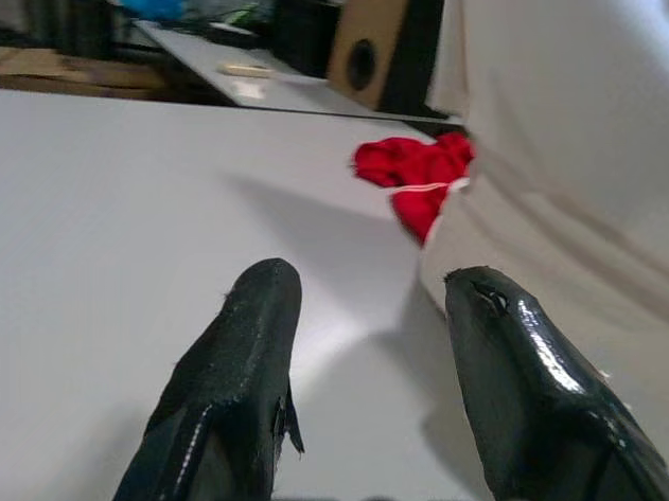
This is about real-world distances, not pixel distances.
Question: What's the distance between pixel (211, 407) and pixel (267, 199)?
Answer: 41.7 centimetres.

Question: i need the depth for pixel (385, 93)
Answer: 95.5 centimetres.

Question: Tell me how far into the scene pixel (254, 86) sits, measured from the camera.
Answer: 87.7 centimetres.

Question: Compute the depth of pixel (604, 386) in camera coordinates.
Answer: 6.1 centimetres.

